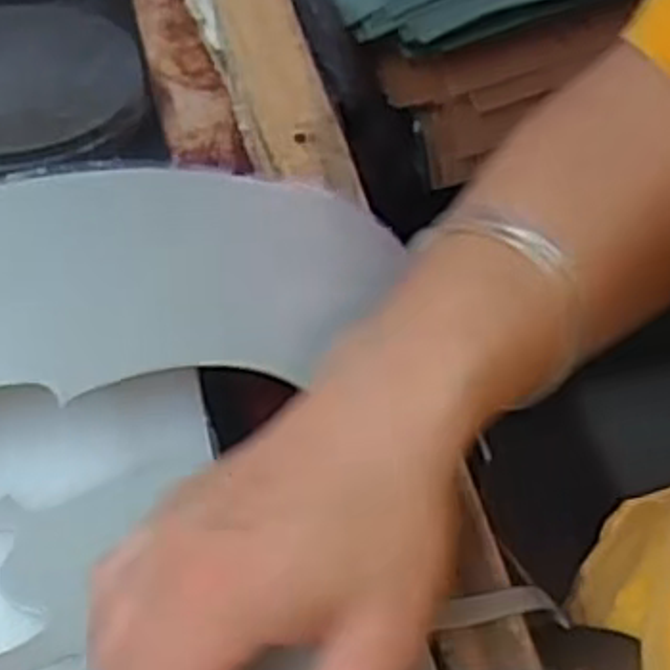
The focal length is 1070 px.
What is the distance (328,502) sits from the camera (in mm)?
265

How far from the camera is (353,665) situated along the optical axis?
25.6 cm

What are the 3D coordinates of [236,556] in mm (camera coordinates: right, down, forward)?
(-24, 54, 256)

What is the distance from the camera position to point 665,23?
0.354m

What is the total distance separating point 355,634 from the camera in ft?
0.846

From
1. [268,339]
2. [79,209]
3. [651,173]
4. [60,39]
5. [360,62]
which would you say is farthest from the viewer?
[360,62]

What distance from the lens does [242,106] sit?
510mm

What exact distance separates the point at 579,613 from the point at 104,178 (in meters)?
0.270

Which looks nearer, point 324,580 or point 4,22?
point 324,580

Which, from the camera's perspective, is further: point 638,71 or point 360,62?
point 360,62

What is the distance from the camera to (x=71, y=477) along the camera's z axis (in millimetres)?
343

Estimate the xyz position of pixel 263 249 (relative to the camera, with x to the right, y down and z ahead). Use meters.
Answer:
(-0.028, -0.033, 0.415)

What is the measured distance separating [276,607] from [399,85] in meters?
0.762

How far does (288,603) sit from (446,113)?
2.532ft

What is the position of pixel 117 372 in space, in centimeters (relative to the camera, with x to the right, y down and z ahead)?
(-8.7, 1.5, 42.4)

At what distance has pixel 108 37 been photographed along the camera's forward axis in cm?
49.5

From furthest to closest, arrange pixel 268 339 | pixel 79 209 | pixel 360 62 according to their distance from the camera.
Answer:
1. pixel 360 62
2. pixel 268 339
3. pixel 79 209

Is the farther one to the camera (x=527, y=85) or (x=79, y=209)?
(x=527, y=85)

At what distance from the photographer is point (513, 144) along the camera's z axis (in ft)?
1.199

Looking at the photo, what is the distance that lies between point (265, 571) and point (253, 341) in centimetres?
18.9

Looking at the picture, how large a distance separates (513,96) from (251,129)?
0.518 m

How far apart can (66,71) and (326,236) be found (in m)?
0.155

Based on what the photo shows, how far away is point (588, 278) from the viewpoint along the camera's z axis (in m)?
0.332
